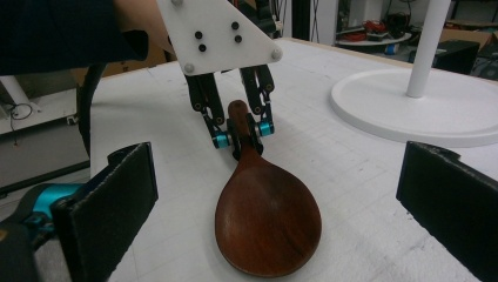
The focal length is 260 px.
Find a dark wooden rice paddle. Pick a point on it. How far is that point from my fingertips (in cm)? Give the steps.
Where the fingertips would meet: at (269, 155), depth ≈ 11.2 cm
Dark wooden rice paddle: at (267, 221), depth ≈ 17.6 cm
Forward = object depth − fingertip depth = 17.6 − 11.2 = 6.4 cm
Right of the fingertips ≈ 0.4 cm
Down from the fingertips ≈ 4.9 cm
Straight-line distance = √(forward² + right² + down²) = √(6.4² + 0.4² + 4.9²) = 8.1 cm
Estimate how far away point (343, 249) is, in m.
0.169
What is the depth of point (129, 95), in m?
0.461
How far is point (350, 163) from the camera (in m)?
0.242
